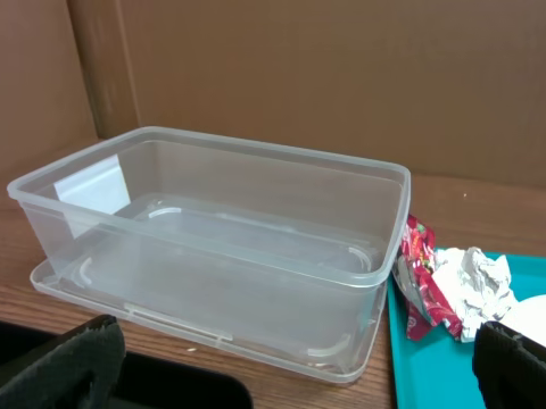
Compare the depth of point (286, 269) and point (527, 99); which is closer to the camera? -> point (286, 269)
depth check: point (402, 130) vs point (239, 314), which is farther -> point (402, 130)
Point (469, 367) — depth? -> 27.5 cm
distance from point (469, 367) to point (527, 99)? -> 41.5 cm
